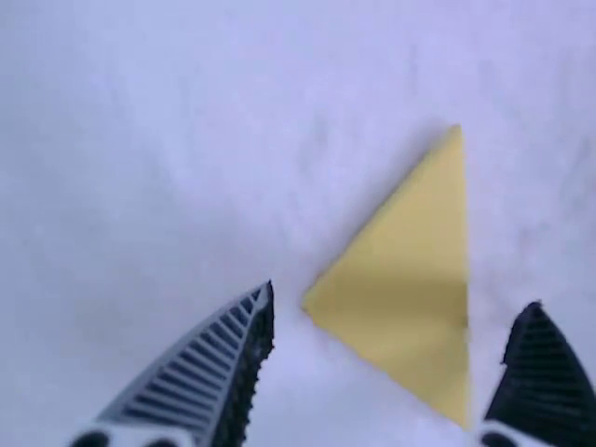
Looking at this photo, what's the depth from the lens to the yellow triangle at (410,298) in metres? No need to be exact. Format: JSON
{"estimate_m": 0.13}
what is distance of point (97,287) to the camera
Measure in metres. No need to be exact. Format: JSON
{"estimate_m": 0.14}
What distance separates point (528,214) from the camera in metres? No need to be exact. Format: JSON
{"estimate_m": 0.12}
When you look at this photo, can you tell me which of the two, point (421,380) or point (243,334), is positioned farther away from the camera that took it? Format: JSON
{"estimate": "point (421,380)"}
